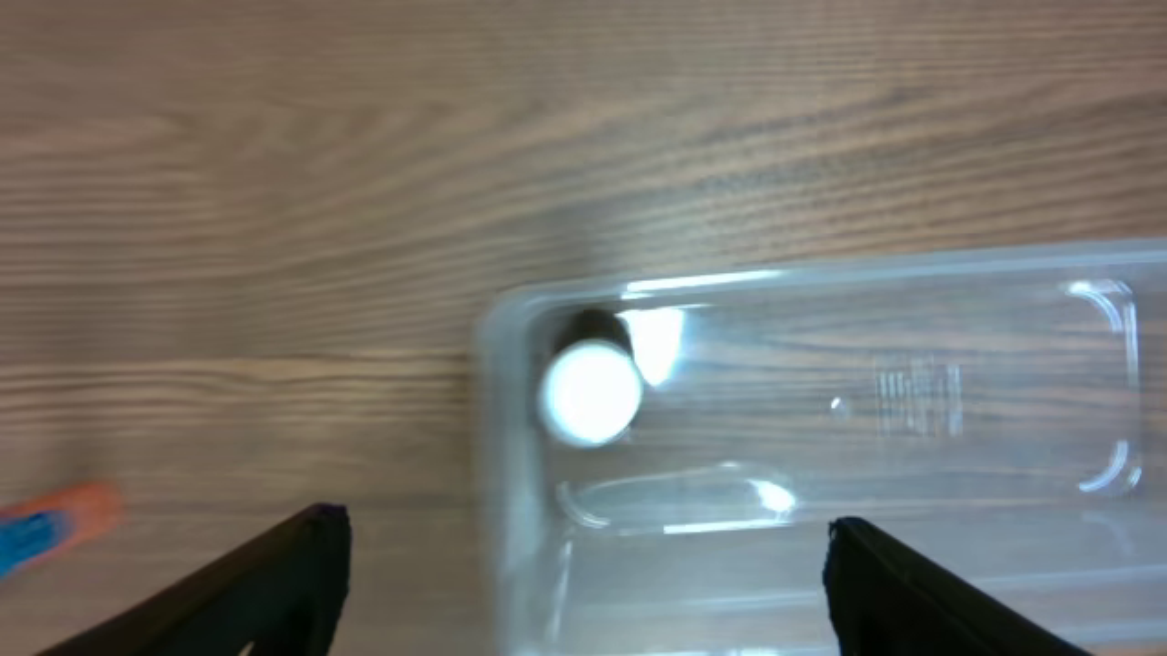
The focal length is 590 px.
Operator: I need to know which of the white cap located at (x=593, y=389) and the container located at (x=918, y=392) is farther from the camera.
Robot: Seen from the camera, of the white cap located at (x=593, y=389) and the container located at (x=918, y=392) the further one is the container.
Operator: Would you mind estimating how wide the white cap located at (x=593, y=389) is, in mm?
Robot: A gripper closing on the white cap located at (x=593, y=389) needs an opening of about 30 mm.
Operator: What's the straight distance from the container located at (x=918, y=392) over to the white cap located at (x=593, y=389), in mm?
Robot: In the real scene, the container located at (x=918, y=392) and the white cap located at (x=593, y=389) are separated by 201 mm, point to point.
